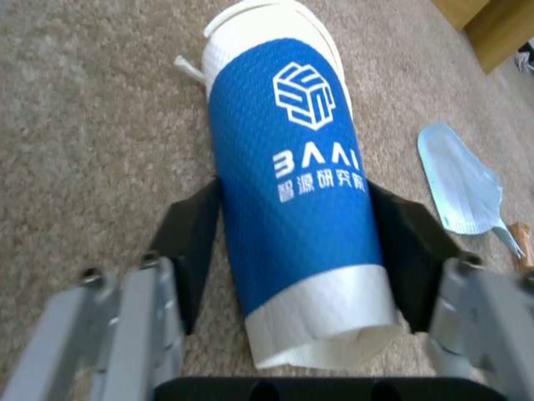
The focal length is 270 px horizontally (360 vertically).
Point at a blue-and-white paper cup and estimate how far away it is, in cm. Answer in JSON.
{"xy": [317, 305], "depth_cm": 9.4}
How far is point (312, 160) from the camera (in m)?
0.109
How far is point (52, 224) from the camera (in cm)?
10.0
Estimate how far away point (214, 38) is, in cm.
13.6
